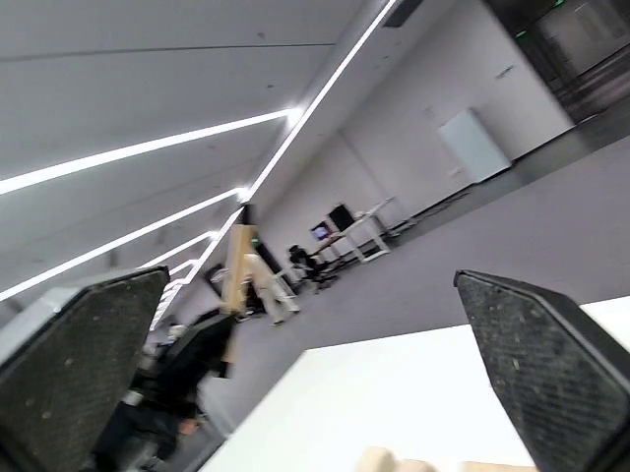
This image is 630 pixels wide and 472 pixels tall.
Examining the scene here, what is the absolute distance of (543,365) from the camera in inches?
2.41

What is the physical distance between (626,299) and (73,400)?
45.4cm

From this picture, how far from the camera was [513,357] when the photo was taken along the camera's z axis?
7.0 cm

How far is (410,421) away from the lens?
0.36 metres

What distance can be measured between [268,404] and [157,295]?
0.68 meters

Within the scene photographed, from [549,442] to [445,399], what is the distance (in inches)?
13.48

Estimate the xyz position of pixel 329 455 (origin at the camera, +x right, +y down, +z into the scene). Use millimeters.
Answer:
(21, 271, 402)

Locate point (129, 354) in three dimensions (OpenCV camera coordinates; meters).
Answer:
(-0.047, 0.026, 0.077)

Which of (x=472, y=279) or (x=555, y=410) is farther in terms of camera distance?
(x=472, y=279)

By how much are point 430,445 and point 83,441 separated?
1.137 ft

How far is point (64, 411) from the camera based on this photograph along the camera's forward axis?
0.06m

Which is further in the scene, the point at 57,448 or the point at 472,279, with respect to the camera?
the point at 472,279

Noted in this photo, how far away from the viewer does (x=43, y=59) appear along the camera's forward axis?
1.61m

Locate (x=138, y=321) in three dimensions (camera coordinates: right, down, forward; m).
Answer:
(-0.047, 0.018, 0.080)

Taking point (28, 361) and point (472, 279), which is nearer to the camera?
point (28, 361)

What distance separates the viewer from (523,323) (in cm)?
6.6

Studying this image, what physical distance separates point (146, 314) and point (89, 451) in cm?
3.3

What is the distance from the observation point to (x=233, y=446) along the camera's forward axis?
60.4 centimetres

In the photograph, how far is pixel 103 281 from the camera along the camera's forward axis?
0.07 m

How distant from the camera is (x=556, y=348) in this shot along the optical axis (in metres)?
0.06

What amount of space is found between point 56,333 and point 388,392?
0.46 metres
